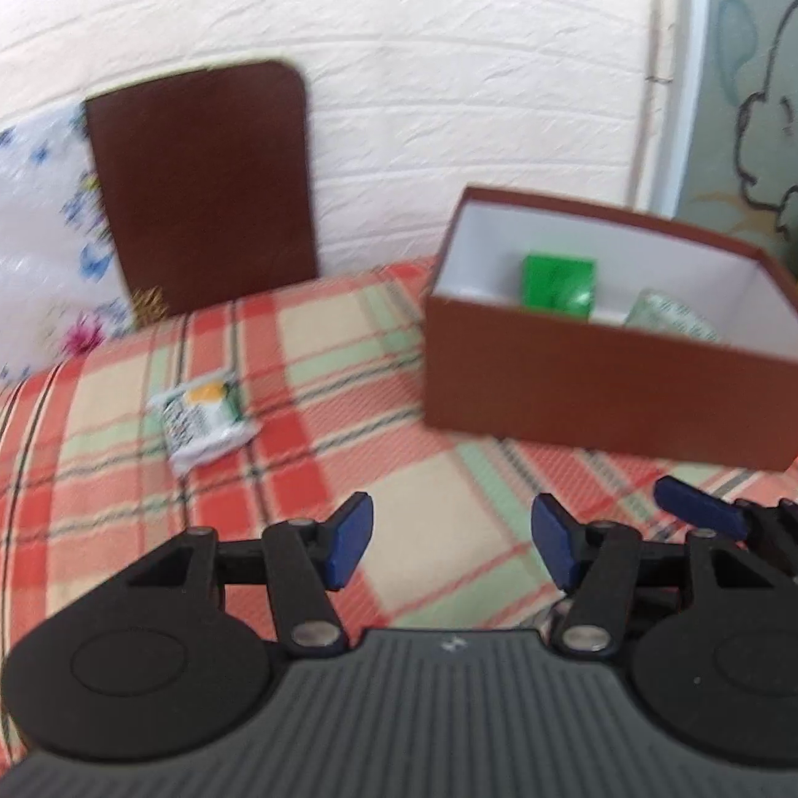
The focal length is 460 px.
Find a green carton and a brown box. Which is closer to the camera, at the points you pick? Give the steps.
Green carton: at (561, 286), depth ≈ 36.3 cm
Brown box: at (616, 393), depth ≈ 24.6 cm
Compare the depths: 24.6 < 36.3
Closer to the camera: brown box
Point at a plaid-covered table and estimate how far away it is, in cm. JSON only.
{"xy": [125, 430], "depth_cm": 27.6}
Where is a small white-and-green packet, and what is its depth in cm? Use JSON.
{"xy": [202, 424], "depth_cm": 26.2}
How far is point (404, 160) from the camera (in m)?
0.443
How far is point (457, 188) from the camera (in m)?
0.493
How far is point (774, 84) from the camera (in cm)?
57.0
